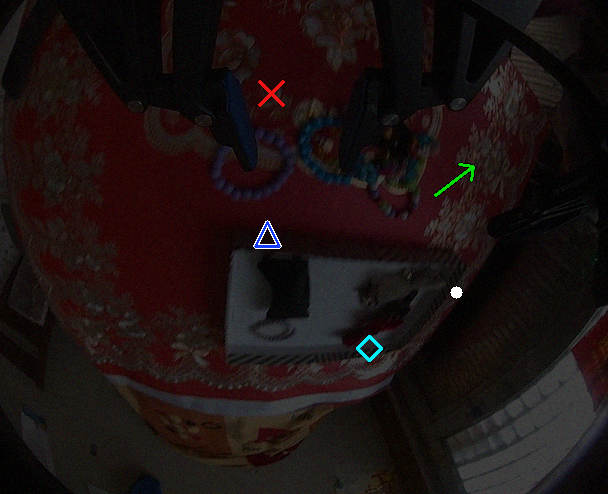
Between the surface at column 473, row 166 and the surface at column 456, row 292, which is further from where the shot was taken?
The surface at column 456, row 292.
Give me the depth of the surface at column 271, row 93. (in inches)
About 6.5 inches.
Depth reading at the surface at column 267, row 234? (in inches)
About 8.9 inches.
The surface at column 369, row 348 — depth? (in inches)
About 15.1 inches.
